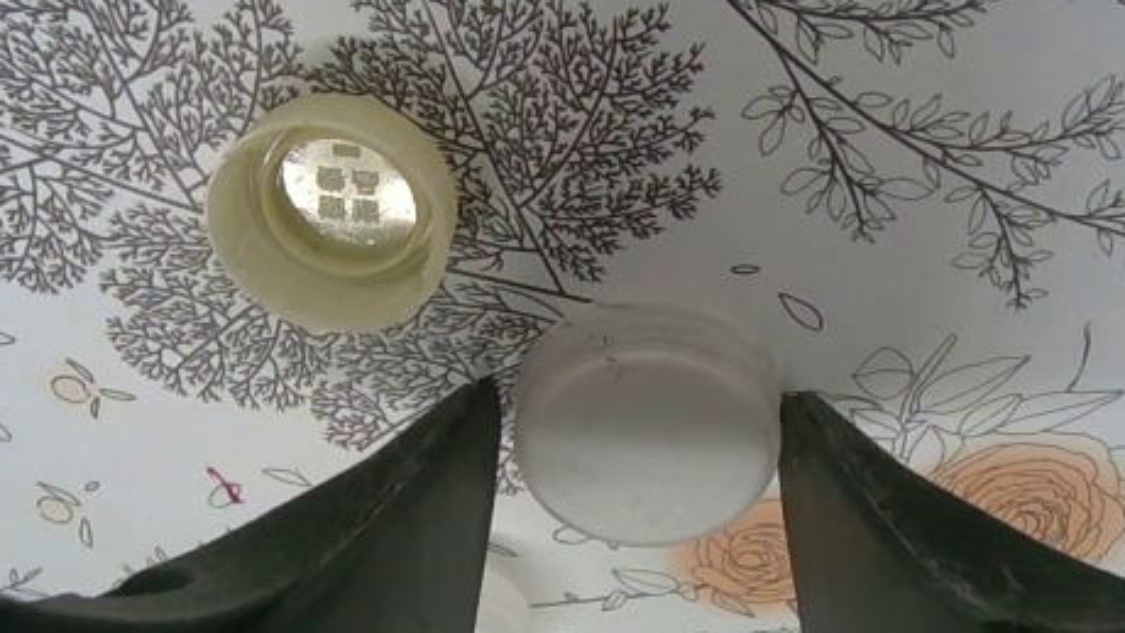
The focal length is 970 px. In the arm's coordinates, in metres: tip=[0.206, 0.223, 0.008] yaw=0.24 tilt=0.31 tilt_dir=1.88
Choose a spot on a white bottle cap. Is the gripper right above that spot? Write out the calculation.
White bottle cap: at (649, 426)
Spot straight below the gripper: (634, 405)
Offset right in the picture ~ 0.003 m
Offset up in the picture ~ 0.003 m
Picture right, in the arm's axes = (cos(yaw), sin(yaw)) = (cos(0.24), sin(0.24)) = (0.971, 0.238)
Picture up, in the arm's axes = (-sin(yaw), cos(yaw)) = (-0.238, 0.971)
Move = offset right * picture right + offset up * picture up = 0.003 * (0.971, 0.238) + 0.003 * (-0.238, 0.971) = (0.002, 0.004) m
Goal = tip + move = (0.206, 0.223) + (0.002, 0.004) = (0.208, 0.227) m
Distance to move = sqrt(0.002**2 + 0.004**2) = 0.004 m
Lined up (within 0.02 m)? 0.004 < 0.02, so yes
